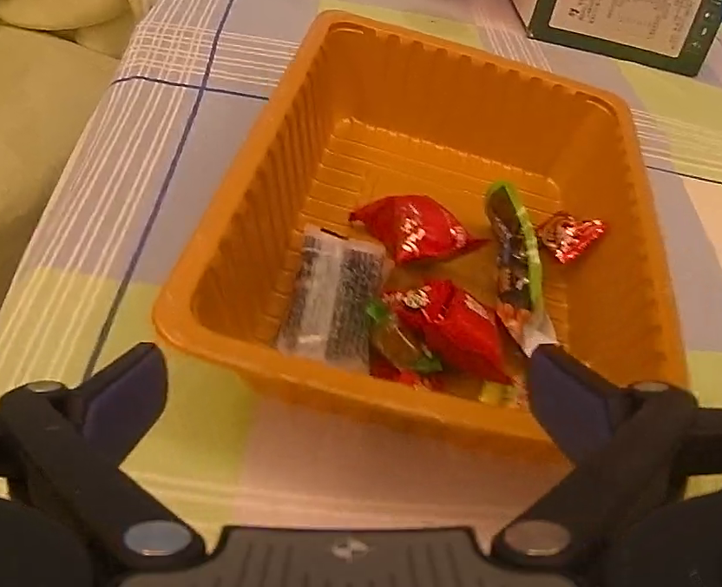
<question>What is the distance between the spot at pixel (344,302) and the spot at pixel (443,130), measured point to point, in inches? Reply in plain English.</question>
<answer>Straight-line distance, the spot at pixel (344,302) to the spot at pixel (443,130): 6.9 inches.</answer>
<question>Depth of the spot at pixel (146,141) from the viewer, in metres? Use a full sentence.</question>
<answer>The spot at pixel (146,141) lies at roughly 0.373 metres from the camera.</answer>
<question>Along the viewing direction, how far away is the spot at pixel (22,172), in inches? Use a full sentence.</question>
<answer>Looking through the camera, the spot at pixel (22,172) is about 31.2 inches away.</answer>
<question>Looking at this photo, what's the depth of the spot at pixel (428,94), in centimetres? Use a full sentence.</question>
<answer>The camera sees the spot at pixel (428,94) at a depth of 40.4 centimetres.</answer>
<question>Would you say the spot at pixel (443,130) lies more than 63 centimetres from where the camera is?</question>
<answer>no</answer>
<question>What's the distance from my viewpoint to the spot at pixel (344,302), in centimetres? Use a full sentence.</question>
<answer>In this image, the depth of the spot at pixel (344,302) is roughly 29.6 centimetres.</answer>
